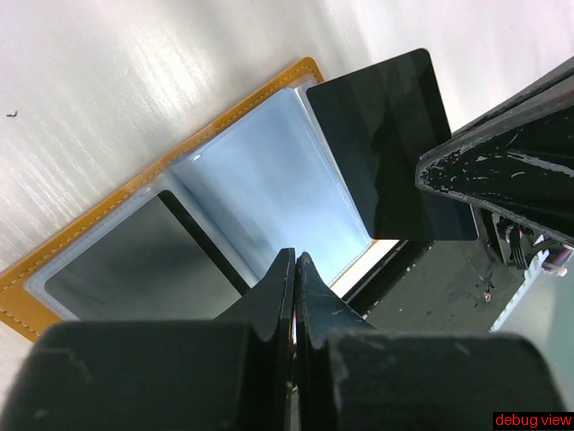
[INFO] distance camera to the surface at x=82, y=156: 12 centimetres
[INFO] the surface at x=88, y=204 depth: 13 centimetres
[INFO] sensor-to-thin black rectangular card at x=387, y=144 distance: 15 centimetres
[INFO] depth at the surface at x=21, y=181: 12 centimetres
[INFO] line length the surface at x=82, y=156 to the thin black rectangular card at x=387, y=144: 12 centimetres
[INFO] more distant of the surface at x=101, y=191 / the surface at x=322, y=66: the surface at x=322, y=66
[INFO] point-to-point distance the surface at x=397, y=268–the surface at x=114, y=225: 17 centimetres
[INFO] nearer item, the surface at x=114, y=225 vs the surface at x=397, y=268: the surface at x=114, y=225
